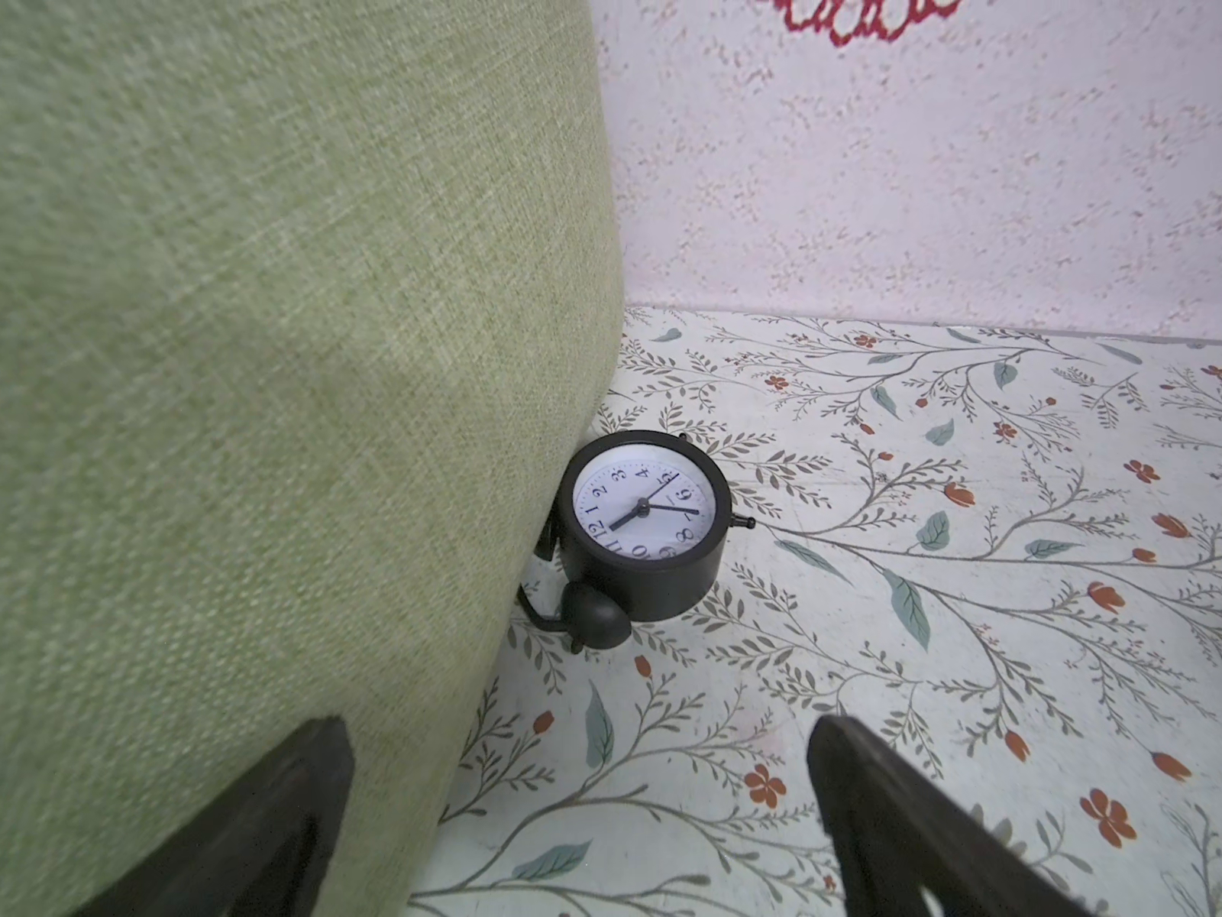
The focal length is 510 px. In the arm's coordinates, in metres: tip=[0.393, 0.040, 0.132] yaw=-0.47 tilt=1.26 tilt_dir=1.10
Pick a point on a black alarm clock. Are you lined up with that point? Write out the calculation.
Black alarm clock: pixel (641, 516)
Spot straight below the gripper: (600, 872)
Gap right in the image ≈ 0.022 m
Gap up in the image ≈ 0.130 m
Image right, in the arm's axes = (cos(yaw), sin(yaw)) = (cos(-0.47), sin(-0.47)) = (0.892, -0.453)
Image up, in the arm's axes = (-sin(yaw), cos(yaw)) = (0.453, 0.892)
Move = gap right × image right + gap up × image up = 0.022 × (0.892, -0.453) + 0.130 × (0.453, 0.892) = (0.079, 0.106) m
Goal = tip + move = (0.393, 0.040) + (0.079, 0.106) = (0.472, 0.146) m
Distance to move = √(0.079² + 0.106²) = 0.132 m
Lined up (within 0.02 m)? 0.132 ≥ 0.02, so no
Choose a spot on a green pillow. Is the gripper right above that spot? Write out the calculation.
Green pillow: pixel (213, 398)
Spot straight below the gripper: (600, 872)
Gap right in the image ≈ -0.061 m
Gap up in the image ≈ 0.033 m
Image right, in the arm's axes = (cos(yaw), sin(yaw)) = (cos(-0.47), sin(-0.47)) = (0.892, -0.453)
Image up, in the arm's axes = (-sin(yaw), cos(yaw)) = (0.453, 0.892)
Move = gap right × image right + gap up × image up = -0.061 × (0.892, -0.453) + 0.033 × (0.453, 0.892) = (-0.039, 0.057) m
Goal = tip + move = (0.393, 0.040) + (-0.039, 0.057) = (0.354, 0.097) m
Distance to move = √((-0.039)² + 0.057²) = 0.069 m
Lined up (within 0.02 m)? 0.069 ≥ 0.02, so no
